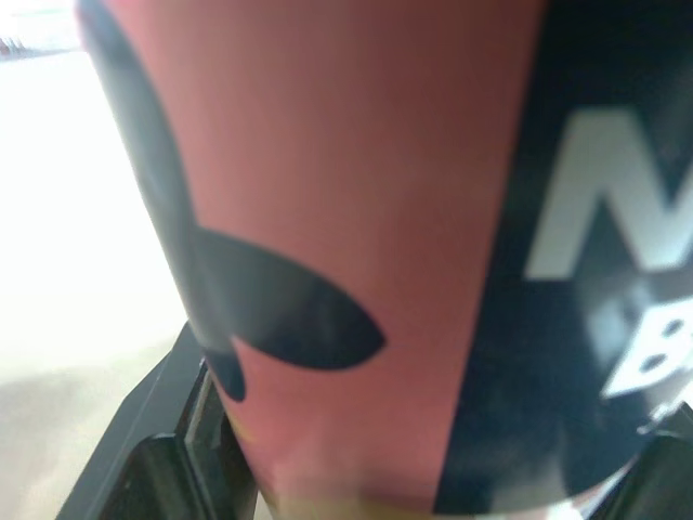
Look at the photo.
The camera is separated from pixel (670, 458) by 3 inches.
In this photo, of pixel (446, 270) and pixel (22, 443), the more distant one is pixel (22, 443).
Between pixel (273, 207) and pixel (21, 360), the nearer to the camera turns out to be pixel (273, 207).
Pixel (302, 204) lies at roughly 2 inches from the camera.
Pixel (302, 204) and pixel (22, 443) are 4 inches apart.
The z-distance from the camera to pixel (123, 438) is 2 inches.
